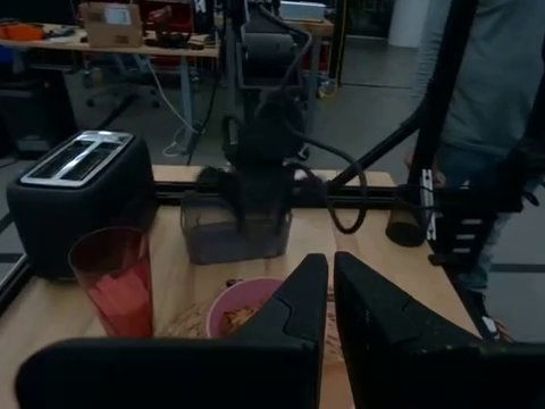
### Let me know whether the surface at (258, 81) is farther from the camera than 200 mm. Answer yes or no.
Yes

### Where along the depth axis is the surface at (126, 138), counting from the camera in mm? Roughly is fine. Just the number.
694

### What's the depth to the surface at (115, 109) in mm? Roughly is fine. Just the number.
3664

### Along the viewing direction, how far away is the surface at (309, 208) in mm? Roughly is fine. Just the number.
843

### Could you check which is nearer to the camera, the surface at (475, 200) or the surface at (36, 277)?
surface at (36, 277)

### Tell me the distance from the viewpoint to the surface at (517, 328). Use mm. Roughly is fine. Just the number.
1539

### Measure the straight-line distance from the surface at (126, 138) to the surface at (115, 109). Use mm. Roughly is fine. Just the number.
3314

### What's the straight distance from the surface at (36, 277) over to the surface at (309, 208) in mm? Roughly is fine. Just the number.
531

